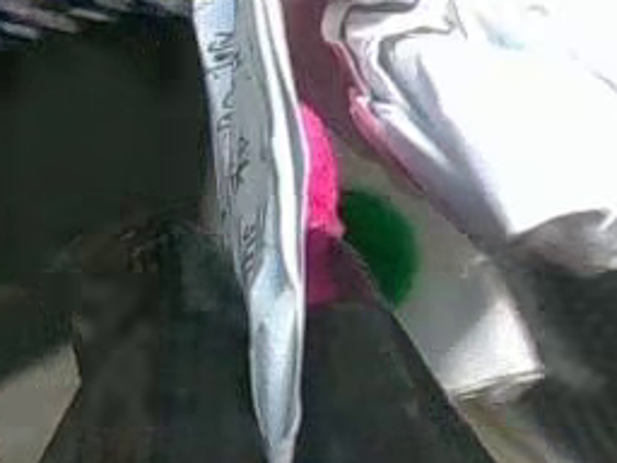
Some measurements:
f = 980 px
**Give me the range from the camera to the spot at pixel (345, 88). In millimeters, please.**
I'd say 112 millimeters.

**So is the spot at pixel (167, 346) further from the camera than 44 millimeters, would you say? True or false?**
true

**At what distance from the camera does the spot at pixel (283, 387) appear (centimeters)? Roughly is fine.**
Approximately 7 centimeters.

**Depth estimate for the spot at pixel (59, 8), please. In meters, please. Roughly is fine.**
Roughly 1.09 meters.

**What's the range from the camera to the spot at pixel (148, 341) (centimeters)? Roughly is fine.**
Its depth is about 7 centimeters.

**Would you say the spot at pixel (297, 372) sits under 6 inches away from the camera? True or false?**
true

